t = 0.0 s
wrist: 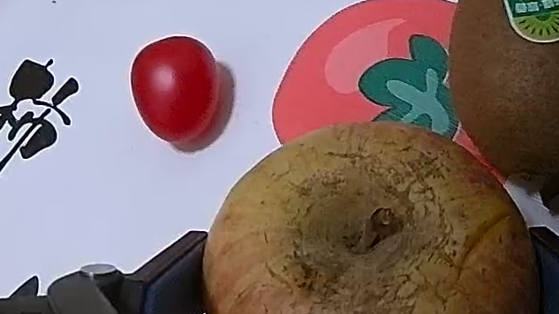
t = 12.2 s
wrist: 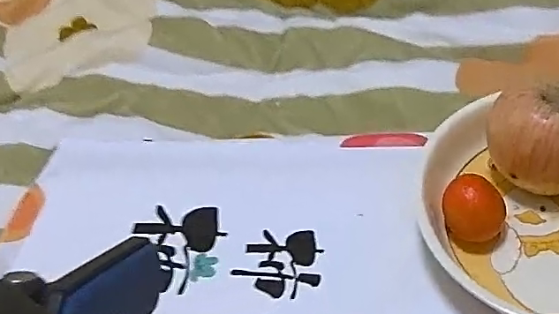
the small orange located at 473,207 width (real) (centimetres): 4
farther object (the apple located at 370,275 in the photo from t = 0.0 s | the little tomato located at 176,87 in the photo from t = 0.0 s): little tomato
